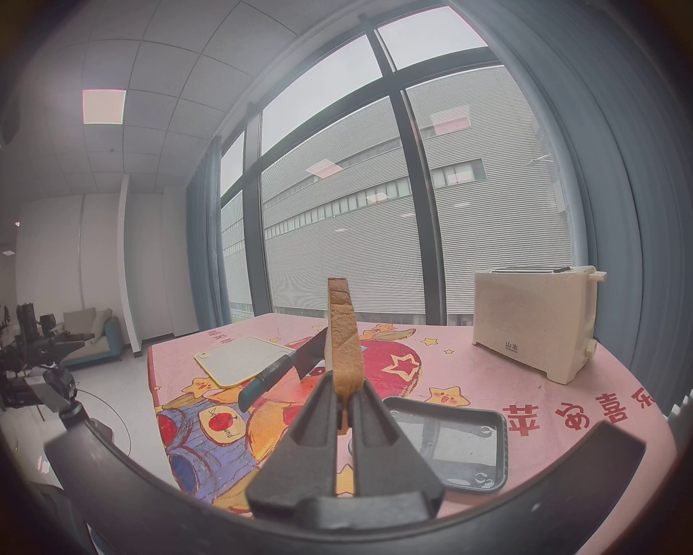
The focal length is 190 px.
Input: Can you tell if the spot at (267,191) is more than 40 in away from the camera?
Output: yes
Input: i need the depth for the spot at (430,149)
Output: 74.1 cm
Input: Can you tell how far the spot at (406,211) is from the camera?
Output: 87.4 cm
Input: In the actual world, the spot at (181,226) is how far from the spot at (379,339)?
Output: 365.3 cm
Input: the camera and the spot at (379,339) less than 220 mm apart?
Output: no
